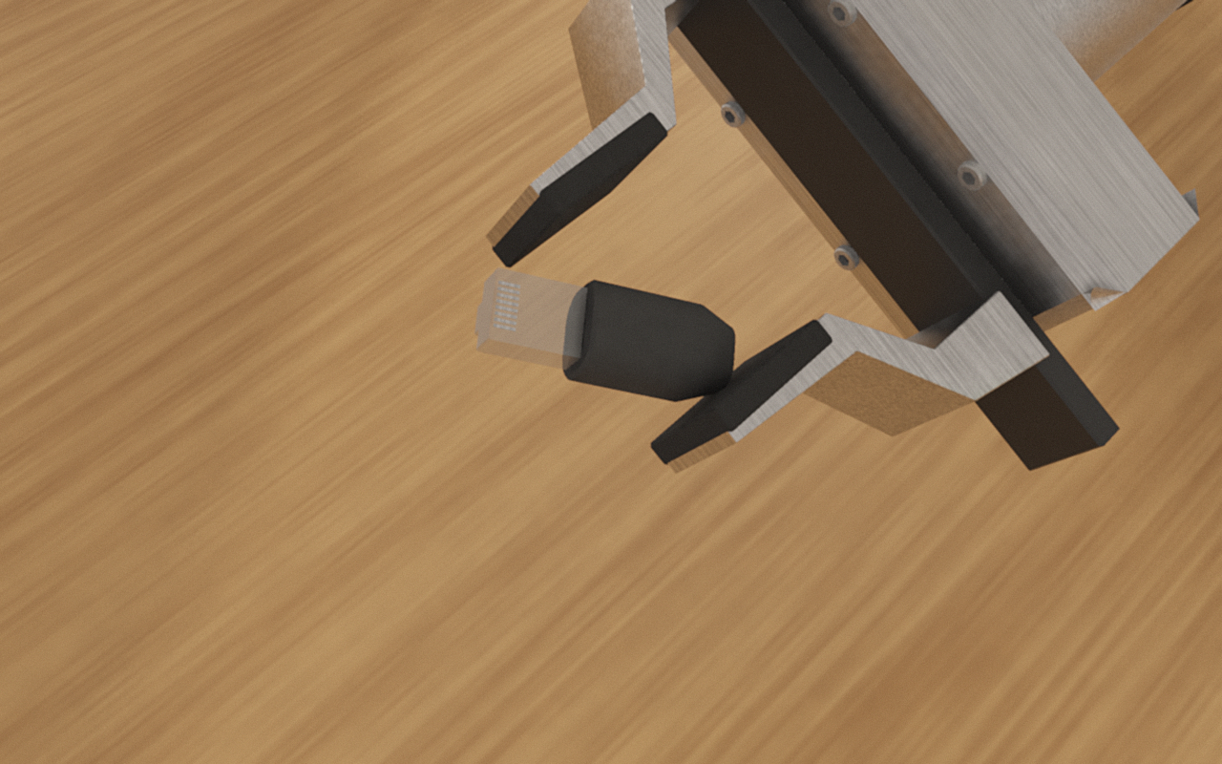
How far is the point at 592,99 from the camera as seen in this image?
0.857 feet

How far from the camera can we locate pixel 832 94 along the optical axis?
25.7 centimetres

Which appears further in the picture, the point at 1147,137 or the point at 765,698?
the point at 1147,137

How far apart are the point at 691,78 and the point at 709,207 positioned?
0.192 ft

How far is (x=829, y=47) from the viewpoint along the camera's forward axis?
0.257m

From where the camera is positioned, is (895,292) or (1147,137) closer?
(895,292)

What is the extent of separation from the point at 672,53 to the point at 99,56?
175mm

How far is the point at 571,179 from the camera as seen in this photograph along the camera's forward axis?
231 millimetres

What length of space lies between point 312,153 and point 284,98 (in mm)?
29

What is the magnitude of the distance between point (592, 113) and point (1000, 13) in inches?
2.74

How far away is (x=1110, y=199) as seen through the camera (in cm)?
25.1

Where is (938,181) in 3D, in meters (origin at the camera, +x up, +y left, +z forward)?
(0.034, -0.055, 0.258)

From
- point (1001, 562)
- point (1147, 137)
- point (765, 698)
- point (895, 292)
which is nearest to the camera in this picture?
point (895, 292)

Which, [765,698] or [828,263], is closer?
[765,698]

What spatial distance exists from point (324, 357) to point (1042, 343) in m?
0.185

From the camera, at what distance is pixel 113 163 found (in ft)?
1.418

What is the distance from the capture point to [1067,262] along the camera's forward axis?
0.249 metres

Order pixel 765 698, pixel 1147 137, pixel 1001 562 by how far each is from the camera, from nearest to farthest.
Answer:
pixel 765 698, pixel 1001 562, pixel 1147 137

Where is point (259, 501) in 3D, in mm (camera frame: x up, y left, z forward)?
(-27, 79, 346)

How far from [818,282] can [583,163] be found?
168 millimetres

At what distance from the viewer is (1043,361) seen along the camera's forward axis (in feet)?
0.848

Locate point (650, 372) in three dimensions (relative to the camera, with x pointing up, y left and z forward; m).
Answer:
(0.001, -0.006, 0.236)

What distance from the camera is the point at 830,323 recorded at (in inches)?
9.57
